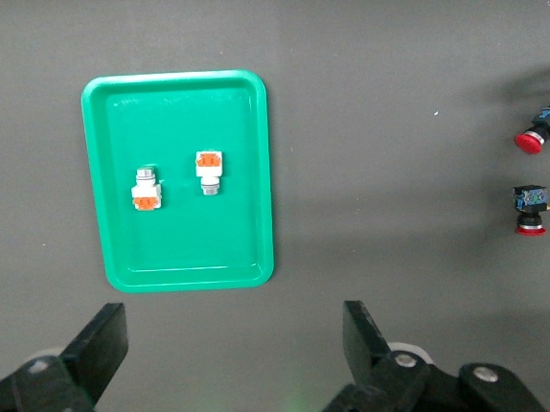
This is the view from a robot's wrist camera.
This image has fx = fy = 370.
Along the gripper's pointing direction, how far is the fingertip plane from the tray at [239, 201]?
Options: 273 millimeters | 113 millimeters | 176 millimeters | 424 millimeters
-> 424 millimeters
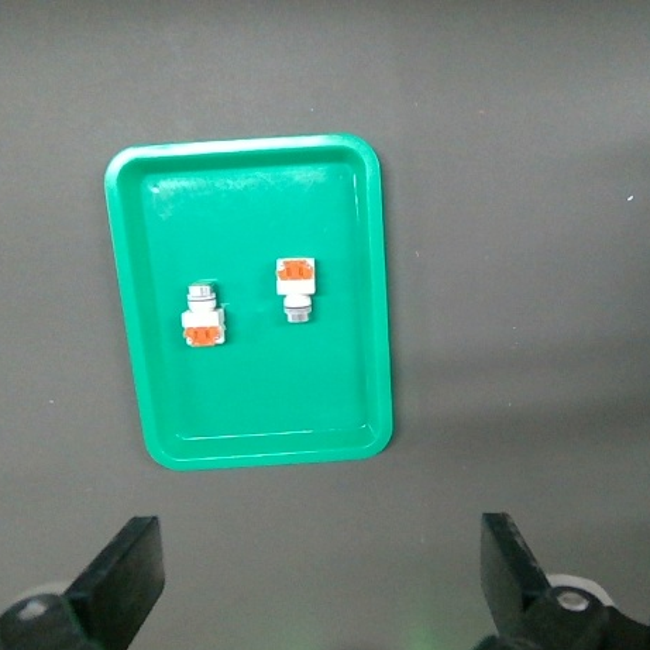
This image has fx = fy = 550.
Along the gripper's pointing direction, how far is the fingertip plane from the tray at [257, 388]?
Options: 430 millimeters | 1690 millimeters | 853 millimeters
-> 430 millimeters
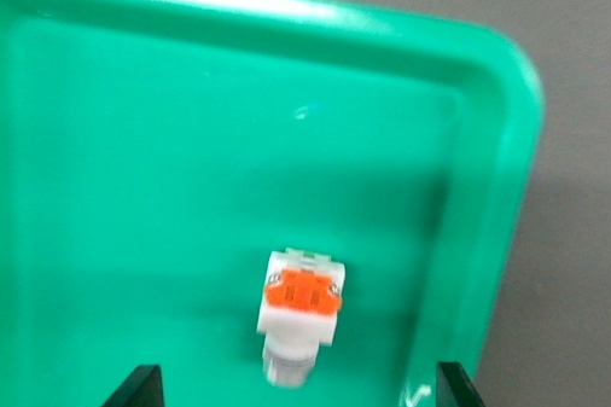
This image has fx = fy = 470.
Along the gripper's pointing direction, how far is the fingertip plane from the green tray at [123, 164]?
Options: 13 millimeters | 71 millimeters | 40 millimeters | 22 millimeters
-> 71 millimeters
